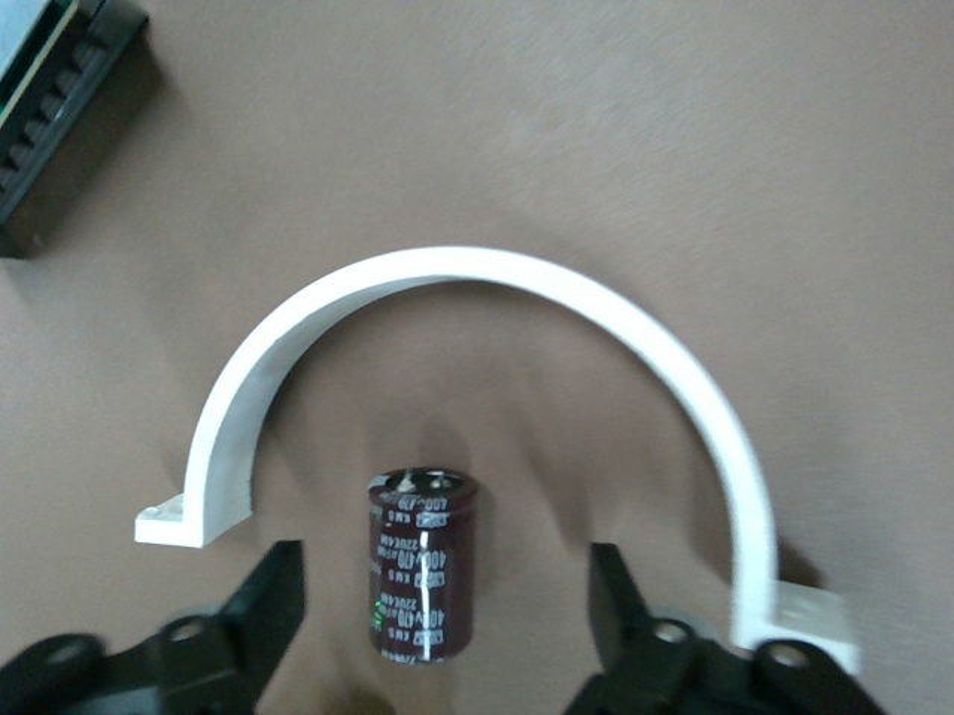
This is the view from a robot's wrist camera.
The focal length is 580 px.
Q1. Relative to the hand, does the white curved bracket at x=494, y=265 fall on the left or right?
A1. My answer: right.

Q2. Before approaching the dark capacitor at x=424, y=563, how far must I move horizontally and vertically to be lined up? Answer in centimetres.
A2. Slide 0.4 centimetres left and 1.3 centimetres up.

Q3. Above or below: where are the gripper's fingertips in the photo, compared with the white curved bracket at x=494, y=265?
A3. In the photo, the gripper's fingertips are below the white curved bracket at x=494, y=265.

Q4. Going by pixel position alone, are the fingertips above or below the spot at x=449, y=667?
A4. In the picture, the fingertips are above the spot at x=449, y=667.

